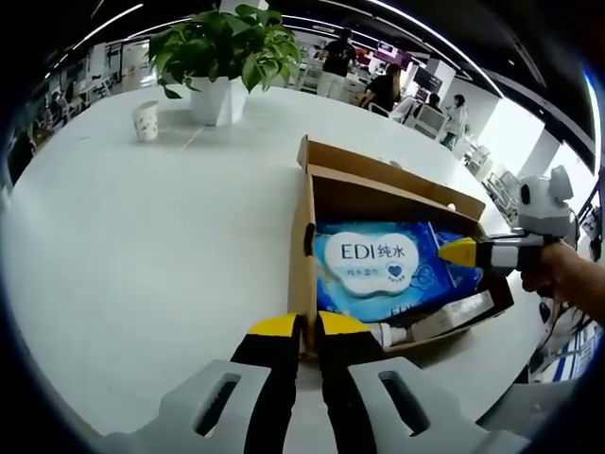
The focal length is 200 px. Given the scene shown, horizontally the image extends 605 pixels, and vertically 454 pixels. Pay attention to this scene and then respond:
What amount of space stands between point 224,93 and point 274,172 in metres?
0.232

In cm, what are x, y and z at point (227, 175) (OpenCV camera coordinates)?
(-13.3, -8.1, 29.4)

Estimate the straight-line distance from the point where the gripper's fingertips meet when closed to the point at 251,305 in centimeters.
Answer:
8.3

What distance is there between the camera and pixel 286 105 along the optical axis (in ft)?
1.961

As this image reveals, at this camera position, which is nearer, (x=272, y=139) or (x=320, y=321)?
(x=320, y=321)

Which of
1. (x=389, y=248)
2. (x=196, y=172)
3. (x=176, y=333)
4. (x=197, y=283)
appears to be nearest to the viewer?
(x=176, y=333)

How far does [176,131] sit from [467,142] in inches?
177.24

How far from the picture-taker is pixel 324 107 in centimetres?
69.6

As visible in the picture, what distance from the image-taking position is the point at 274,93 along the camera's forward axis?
694 mm

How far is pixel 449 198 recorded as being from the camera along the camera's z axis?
31.9 cm

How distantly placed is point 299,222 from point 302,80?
3.109 metres

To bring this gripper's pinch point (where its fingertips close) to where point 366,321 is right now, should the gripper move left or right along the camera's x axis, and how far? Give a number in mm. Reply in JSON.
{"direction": "right", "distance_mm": 57}

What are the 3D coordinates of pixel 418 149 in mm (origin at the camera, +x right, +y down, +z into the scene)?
(433, -302, 667)

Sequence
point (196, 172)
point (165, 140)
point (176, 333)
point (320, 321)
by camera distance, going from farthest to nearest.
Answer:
point (165, 140), point (196, 172), point (176, 333), point (320, 321)

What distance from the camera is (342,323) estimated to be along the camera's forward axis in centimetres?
9.5

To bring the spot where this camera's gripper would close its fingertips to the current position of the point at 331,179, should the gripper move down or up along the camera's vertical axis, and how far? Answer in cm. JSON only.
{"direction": "up", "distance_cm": 9.6}

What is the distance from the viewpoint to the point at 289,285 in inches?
7.72

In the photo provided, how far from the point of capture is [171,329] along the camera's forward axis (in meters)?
0.137

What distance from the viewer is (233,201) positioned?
261mm

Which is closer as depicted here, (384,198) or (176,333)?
(176,333)

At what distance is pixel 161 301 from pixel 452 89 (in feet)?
21.292

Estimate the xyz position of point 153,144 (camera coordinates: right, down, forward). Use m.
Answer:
(-0.346, -0.180, 0.311)

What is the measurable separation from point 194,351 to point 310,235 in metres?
0.152

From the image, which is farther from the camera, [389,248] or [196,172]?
[196,172]

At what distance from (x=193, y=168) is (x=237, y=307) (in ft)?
0.807

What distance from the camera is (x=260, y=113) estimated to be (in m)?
0.502

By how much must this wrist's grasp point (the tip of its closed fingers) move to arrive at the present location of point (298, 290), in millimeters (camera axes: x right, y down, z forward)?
(-6, 0, 23)
